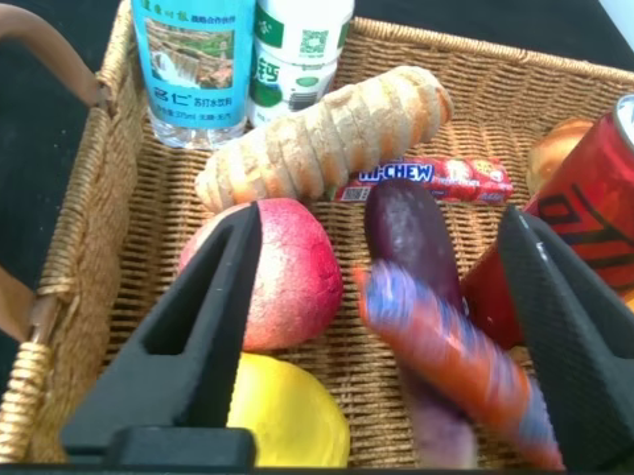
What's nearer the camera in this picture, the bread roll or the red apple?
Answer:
the red apple
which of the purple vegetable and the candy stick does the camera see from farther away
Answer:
the candy stick
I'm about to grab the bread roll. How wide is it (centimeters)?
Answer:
about 4.2 cm
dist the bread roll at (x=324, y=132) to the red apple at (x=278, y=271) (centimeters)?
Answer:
about 7.9 cm
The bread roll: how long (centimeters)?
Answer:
about 14.0 cm
